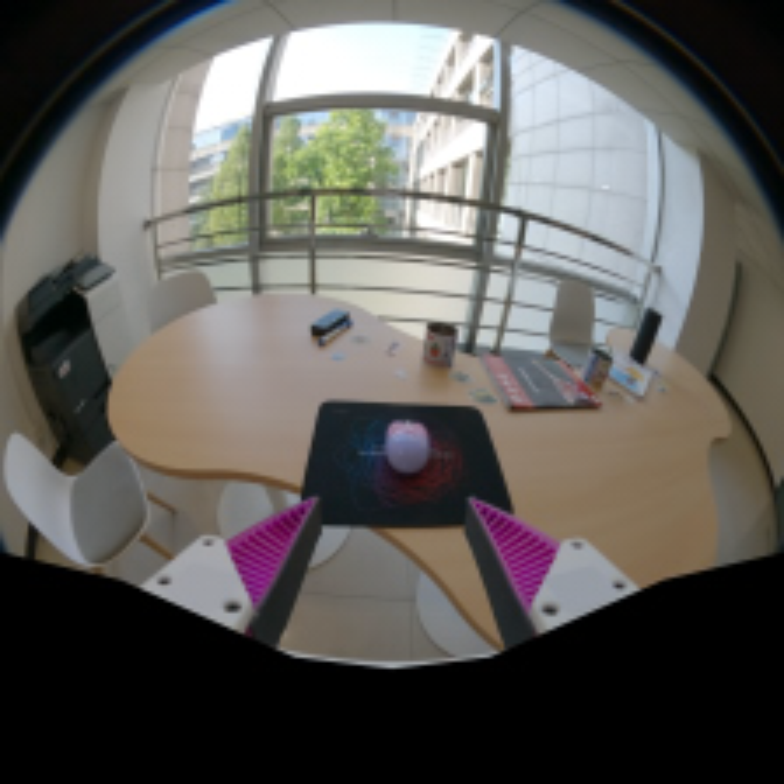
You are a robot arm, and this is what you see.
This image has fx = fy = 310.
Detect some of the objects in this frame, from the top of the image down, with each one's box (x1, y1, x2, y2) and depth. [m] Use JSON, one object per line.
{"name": "white chair", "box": [150, 270, 217, 332], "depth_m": 1.123}
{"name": "white chair", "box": [550, 280, 595, 368], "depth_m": 1.535}
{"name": "patterned mug", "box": [424, 322, 458, 368], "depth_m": 0.653}
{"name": "black mouse pad", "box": [301, 402, 511, 528], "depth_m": 0.425}
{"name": "white computer mouse", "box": [385, 420, 430, 472], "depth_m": 0.424}
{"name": "white chair", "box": [217, 483, 350, 567], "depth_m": 1.122}

